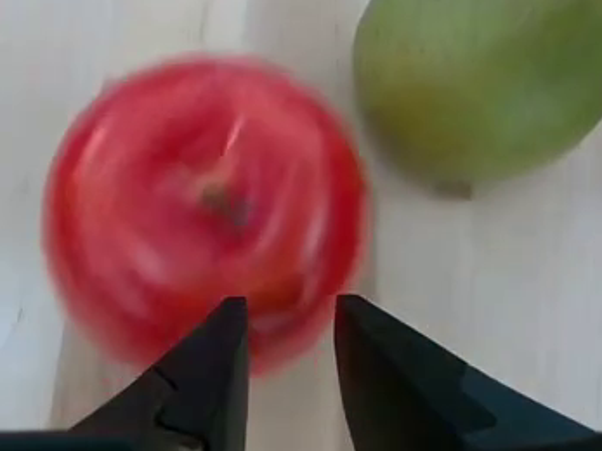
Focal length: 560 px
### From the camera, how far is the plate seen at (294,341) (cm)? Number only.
Not in frame.

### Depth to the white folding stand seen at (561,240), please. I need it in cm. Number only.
Not in the image.

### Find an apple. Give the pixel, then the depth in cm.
(205,210), 11.9 cm

